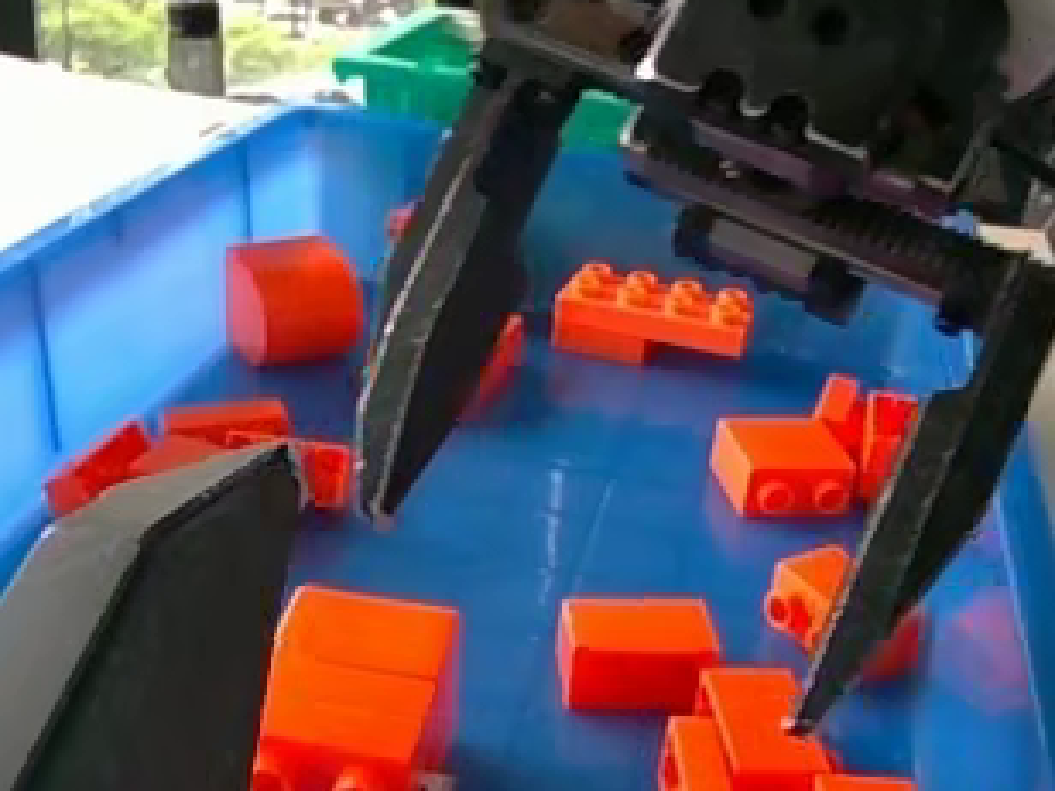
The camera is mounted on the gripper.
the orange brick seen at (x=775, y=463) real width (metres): 0.038
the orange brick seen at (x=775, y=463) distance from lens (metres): 0.361
